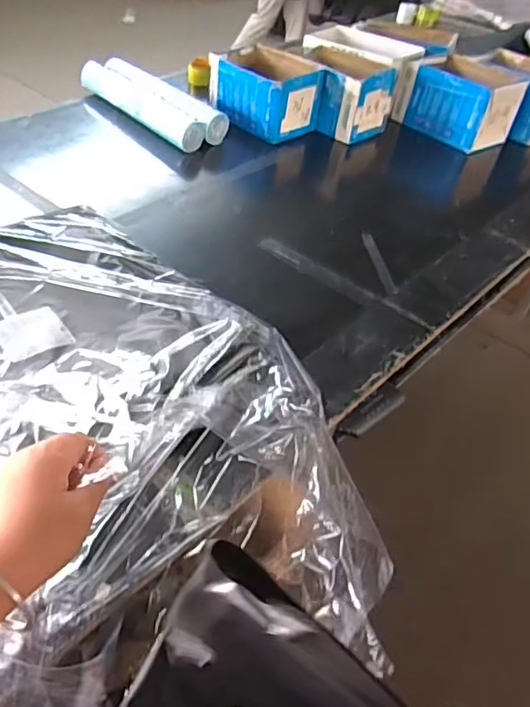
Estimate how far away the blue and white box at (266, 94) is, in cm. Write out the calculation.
Endpoints: (209, 92), (320, 92)
True size: about 31.0 cm
Apparent size = 320 - 209 = 111 px
Focal length: about 560 px
Depth = focal length * true size / apparent size = 560 * 31.0 / 111 = 156.4 cm
